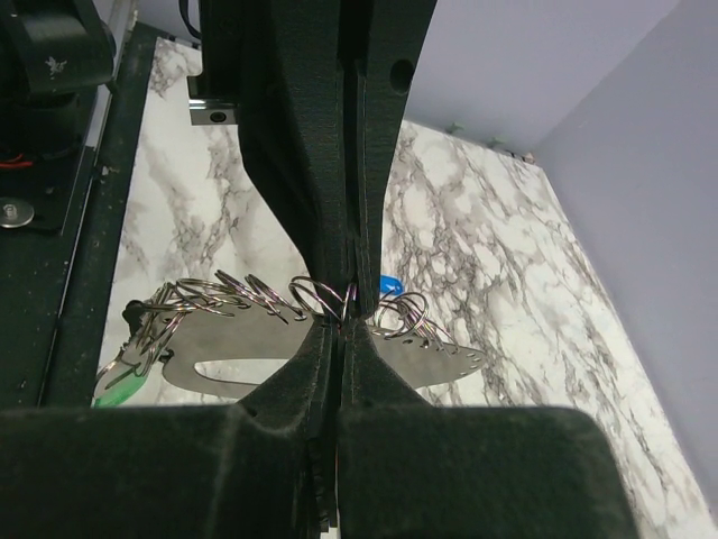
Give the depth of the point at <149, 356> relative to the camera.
The camera is 0.156m from the point at <149, 356>.

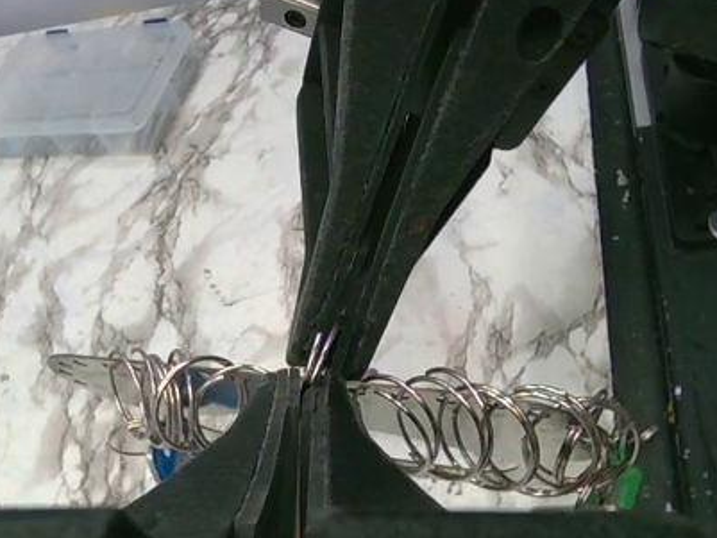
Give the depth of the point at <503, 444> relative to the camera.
The camera is 0.151m from the point at <503, 444>.

